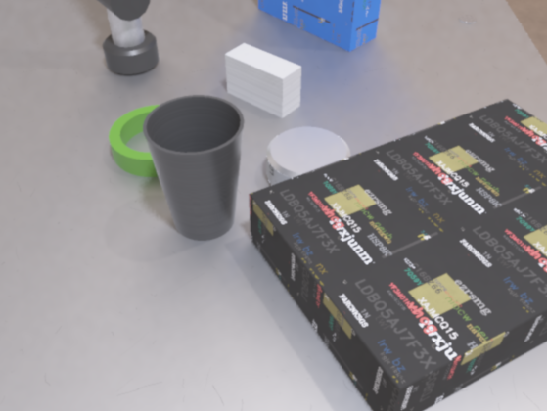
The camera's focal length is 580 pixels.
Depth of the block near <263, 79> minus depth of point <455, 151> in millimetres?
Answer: 124 mm
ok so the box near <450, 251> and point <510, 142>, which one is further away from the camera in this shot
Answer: Point <510, 142>
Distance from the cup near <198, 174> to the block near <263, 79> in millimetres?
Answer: 235 mm
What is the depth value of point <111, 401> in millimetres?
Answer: 424 mm
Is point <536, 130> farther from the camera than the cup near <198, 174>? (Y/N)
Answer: Y
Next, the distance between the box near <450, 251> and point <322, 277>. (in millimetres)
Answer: 104 mm
